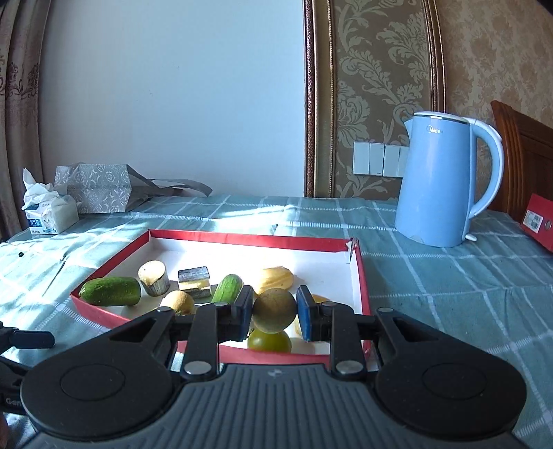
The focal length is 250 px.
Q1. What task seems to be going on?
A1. Picking up or placing produce-like items

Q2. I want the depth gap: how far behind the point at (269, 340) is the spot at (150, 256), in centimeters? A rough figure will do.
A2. Depth difference is 17 cm.

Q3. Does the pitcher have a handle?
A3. Yes, it does.

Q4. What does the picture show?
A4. A black robot gripper holds a round brownish item over a red-rimmed white tray of produce-like items on a blue cloth, with a blue pitcher nearby.

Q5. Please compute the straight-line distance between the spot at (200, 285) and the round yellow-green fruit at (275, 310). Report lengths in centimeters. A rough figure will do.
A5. Just about 17 cm.

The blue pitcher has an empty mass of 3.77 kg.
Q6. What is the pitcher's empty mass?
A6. The pitcher's empty mass is 3.77 kg.

